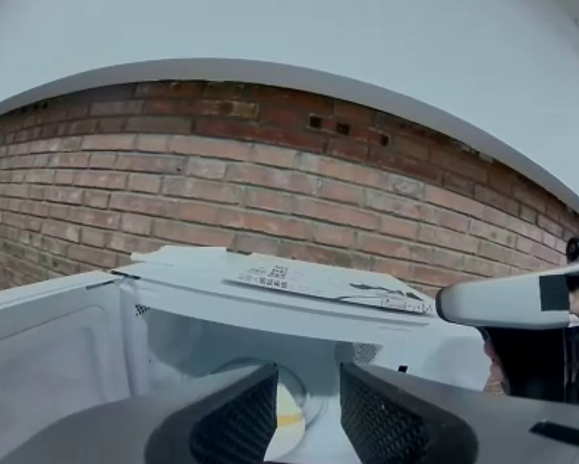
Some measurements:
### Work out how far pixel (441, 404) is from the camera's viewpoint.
That's 5.1 centimeters.

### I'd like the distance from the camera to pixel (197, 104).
Depth: 57.1 centimeters.

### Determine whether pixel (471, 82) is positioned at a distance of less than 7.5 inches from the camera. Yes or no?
No

